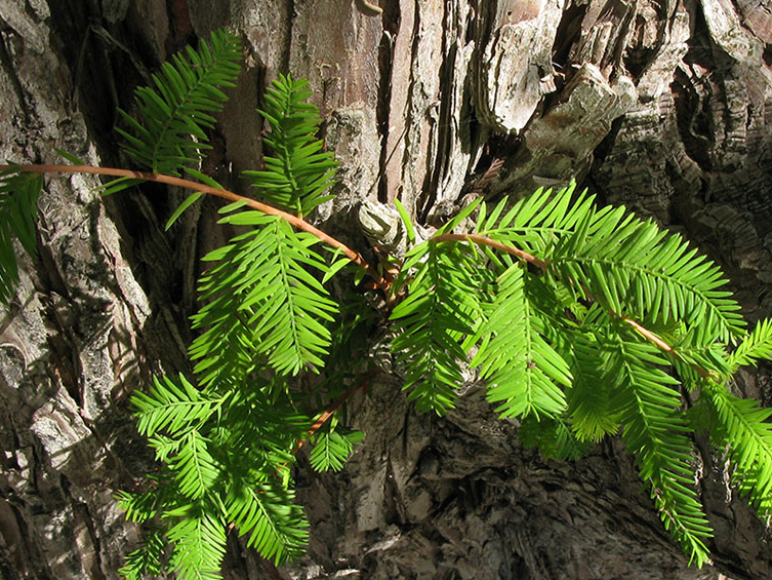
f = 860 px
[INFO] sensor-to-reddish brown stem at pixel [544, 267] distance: 0.305 meters.
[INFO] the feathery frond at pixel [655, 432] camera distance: 0.302 meters.
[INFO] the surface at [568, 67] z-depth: 0.406 meters.
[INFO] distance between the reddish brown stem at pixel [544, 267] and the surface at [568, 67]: 0.138 meters.
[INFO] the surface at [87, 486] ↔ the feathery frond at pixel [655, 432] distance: 0.268 meters.
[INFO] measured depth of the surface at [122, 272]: 0.378 meters.
